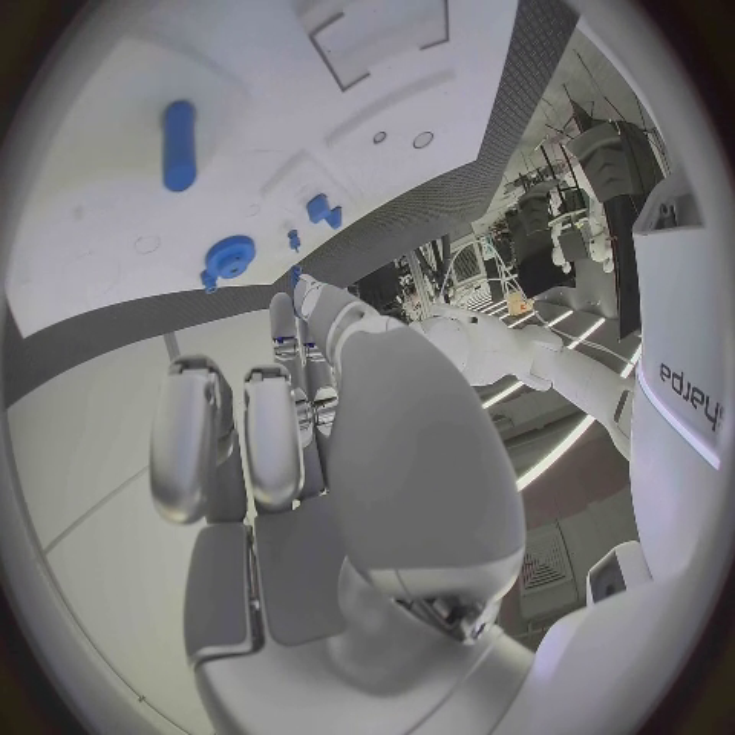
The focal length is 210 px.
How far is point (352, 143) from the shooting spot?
13.2 centimetres

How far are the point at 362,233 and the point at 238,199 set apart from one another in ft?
0.790

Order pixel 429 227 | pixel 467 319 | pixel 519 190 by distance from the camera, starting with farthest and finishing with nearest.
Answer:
pixel 519 190 > pixel 429 227 > pixel 467 319

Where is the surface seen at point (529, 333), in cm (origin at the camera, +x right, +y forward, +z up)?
(35.7, 34.8, 5.7)

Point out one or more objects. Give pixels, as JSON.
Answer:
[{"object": "board", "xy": [92, 184]}]

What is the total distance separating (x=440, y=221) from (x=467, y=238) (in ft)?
7.480

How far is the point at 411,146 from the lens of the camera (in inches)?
6.01

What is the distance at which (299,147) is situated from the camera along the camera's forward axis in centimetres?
11.8

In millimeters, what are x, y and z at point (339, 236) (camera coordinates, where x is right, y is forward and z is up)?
(-35, 311, 170)

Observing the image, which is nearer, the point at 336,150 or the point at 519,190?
the point at 336,150

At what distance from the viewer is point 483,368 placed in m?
0.319

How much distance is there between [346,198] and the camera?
208 millimetres

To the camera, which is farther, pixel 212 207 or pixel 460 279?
pixel 460 279

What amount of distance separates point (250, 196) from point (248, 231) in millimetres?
52

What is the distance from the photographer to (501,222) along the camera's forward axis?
2116mm

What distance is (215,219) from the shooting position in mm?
142

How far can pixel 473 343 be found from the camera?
0.310 metres

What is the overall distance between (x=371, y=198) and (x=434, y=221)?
248mm
